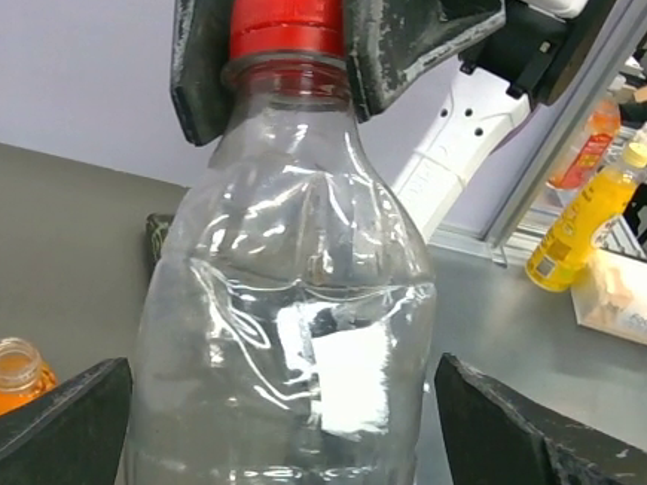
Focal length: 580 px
- I'm about to grab the orange juice bottle near column 582, row 228. How wide is it?
Options: 0.04 m | 0.06 m
- 0.06 m
- Which one is closer to the lens, the orange juice bottle near column 582, row 228 or the red cap near column 287, row 9, in this image?
Options: the red cap | the orange juice bottle
- the red cap
- Check the length of the orange juice bottle near column 582, row 228.
Options: 0.13 m | 0.07 m | 0.23 m | 0.40 m
- 0.23 m
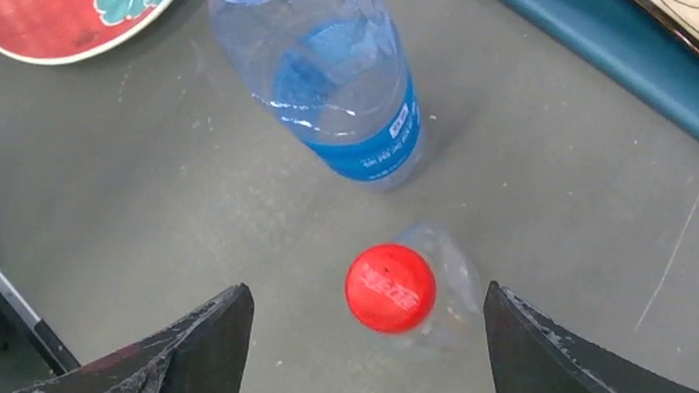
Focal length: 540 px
- I'm about to grab the red cap near column 389, row 280. How wide is it (m)? No need to be exact.
- 0.03 m
- Which one is closer to the lens, the blue label near column 371, row 159 or the red cap near column 389, row 280, in this image?
Options: the red cap | the blue label
- the red cap
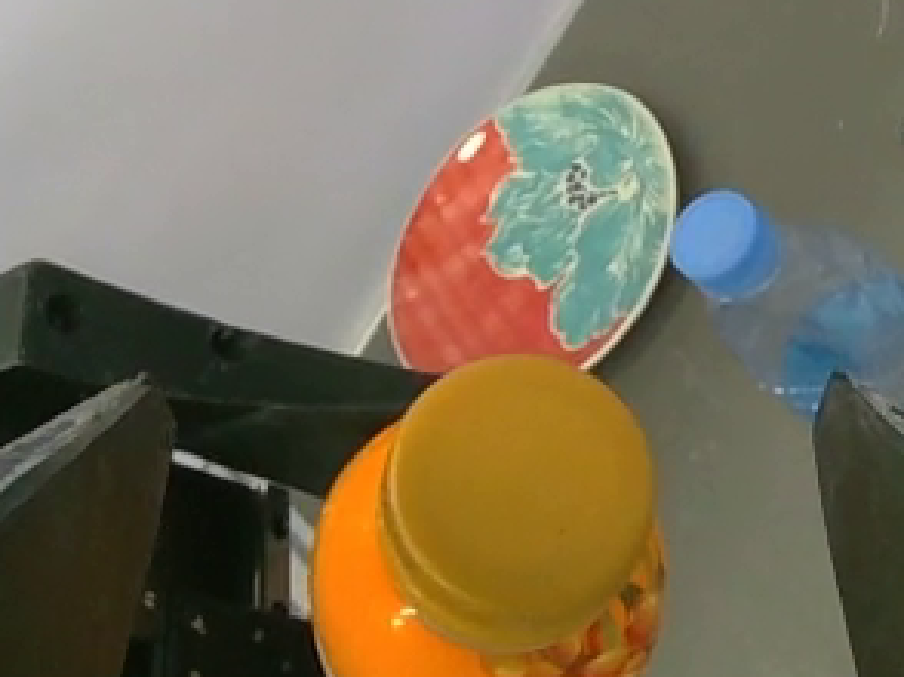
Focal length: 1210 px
- I'm about to grab the blue cap near column 724, row 238. How wide is it?
Options: 0.04 m | 0.05 m
- 0.04 m
- Which one is closer to the lens, the small orange bottle near column 484, row 555 or the blue cap near column 724, row 238, in this image?
Options: the blue cap | the small orange bottle
- the small orange bottle
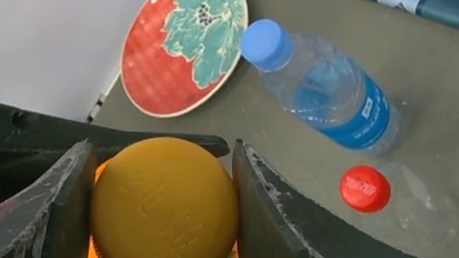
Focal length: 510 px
- Which one is closer to the lens, the blue label near column 368, row 125 or the blue cap near column 267, row 41, in this image?
Options: the blue label | the blue cap
- the blue cap
